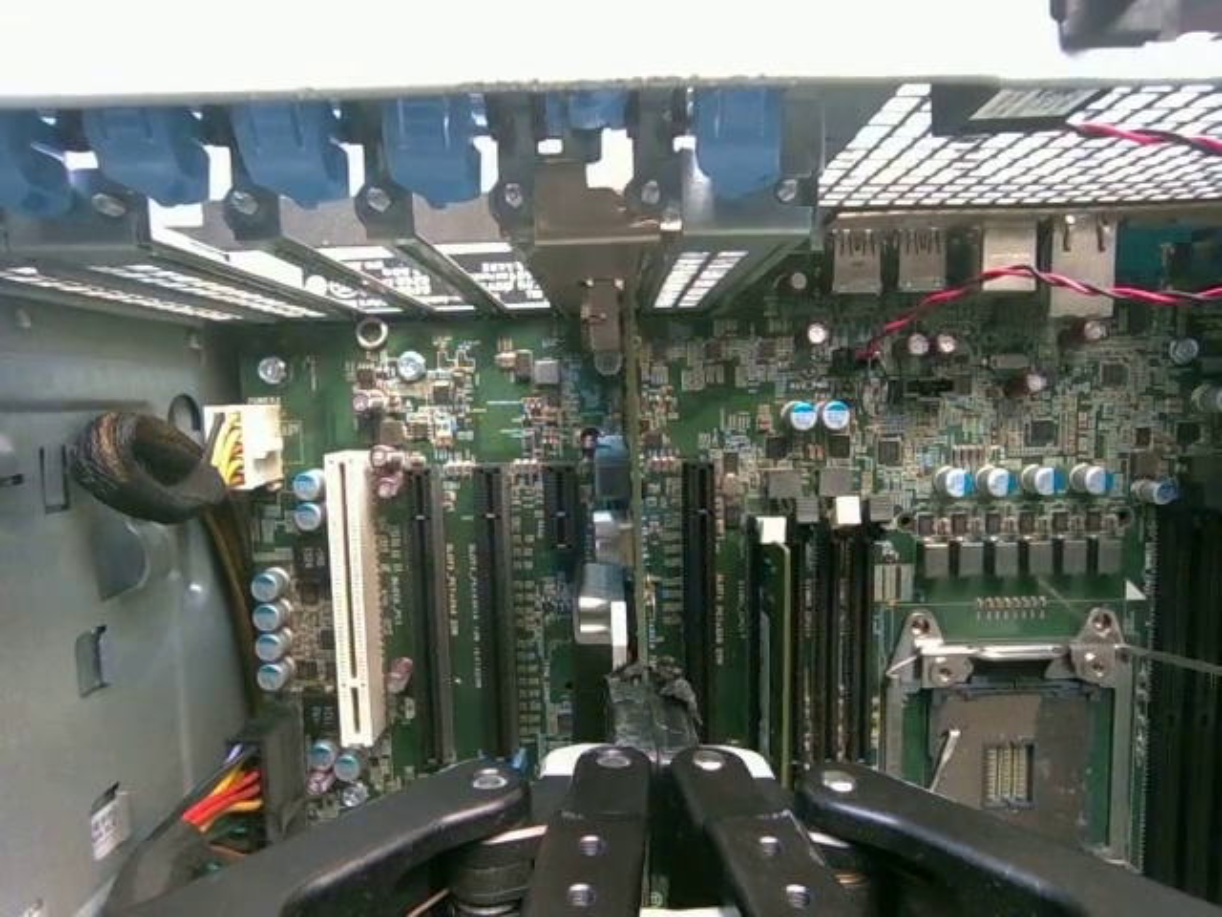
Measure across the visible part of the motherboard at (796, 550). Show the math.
Physical size: about 27.4 cm
Opposite edges: (254, 521), (1154, 570)
Apparent size = sqrt((1154 - 254)^2 + (570 - 521)^2) = 901 px
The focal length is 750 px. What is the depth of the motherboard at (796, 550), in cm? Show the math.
Distance = focal length * physical size / apparent size = 750 * 27.4 / 901 = 22.8 cm
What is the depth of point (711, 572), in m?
0.224
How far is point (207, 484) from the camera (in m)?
0.183
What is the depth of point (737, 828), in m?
0.089
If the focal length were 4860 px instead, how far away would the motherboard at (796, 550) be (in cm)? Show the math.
Distance = focal length * physical size / apparent size = 4860 * 27.4 / 901 = 147.8 cm
